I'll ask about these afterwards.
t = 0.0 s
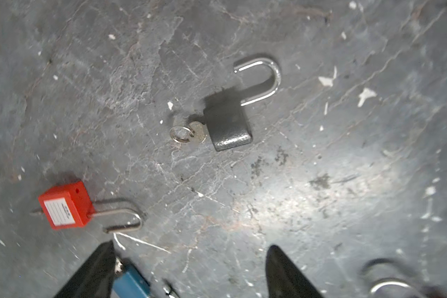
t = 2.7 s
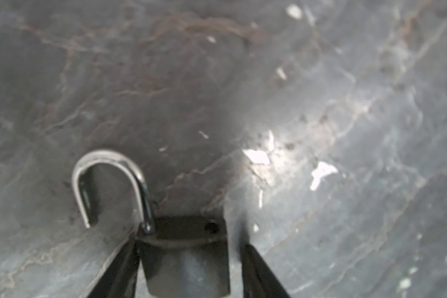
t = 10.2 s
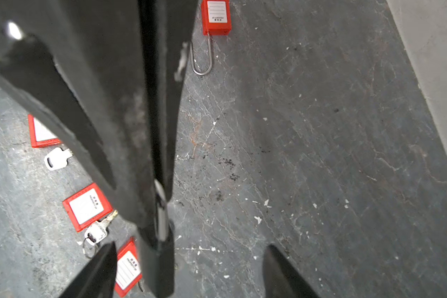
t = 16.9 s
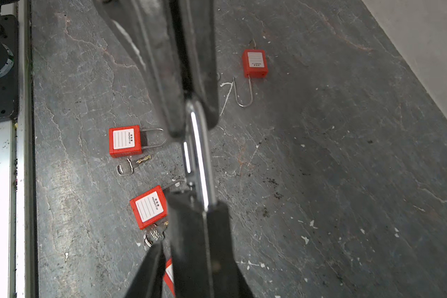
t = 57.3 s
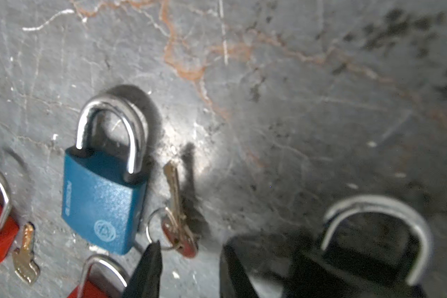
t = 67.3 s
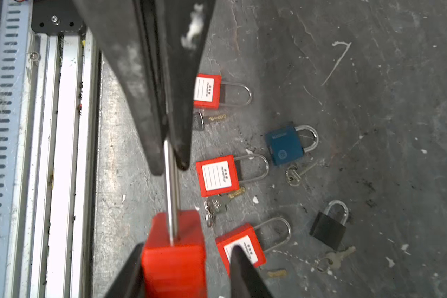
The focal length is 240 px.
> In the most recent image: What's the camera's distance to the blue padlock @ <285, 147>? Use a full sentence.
The distance between the lens and the blue padlock @ <285, 147> is 28.4 centimetres.
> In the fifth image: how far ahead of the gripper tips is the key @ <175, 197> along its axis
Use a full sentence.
Only counting the approach direction, the key @ <175, 197> is forward of the fingertip plane by 0.9 centimetres.
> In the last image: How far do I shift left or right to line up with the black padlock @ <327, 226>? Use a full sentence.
Lining my fingers up with the black padlock @ <327, 226> takes a sideways move of 16.3 centimetres to the right.
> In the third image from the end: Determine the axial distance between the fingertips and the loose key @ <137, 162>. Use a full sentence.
The forward distance from the fingertips along the tool axis to the loose key @ <137, 162> is 23.1 centimetres.
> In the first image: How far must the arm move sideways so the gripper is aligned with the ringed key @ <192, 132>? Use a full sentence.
Relative to the jaws, the side-to-side position of the ringed key @ <192, 132> is 0.4 centimetres to the right.
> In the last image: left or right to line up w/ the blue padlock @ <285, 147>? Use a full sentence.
Aligning the TCP with the blue padlock @ <285, 147> requires a shift to the right.
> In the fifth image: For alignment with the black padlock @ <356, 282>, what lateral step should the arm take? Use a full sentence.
Seen from the wrist camera, the black padlock @ <356, 282> is offset from the fingertips by 4.7 centimetres to the right.
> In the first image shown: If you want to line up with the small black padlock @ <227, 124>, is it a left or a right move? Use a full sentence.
The small black padlock @ <227, 124> lies to the gripper's right.
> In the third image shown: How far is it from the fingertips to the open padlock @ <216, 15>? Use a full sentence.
The straight-line distance between the gripper tips and the open padlock @ <216, 15> is 31.1 centimetres.
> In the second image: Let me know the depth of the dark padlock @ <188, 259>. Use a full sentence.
The dark padlock @ <188, 259> lies at roughly 8.0 centimetres from the camera.
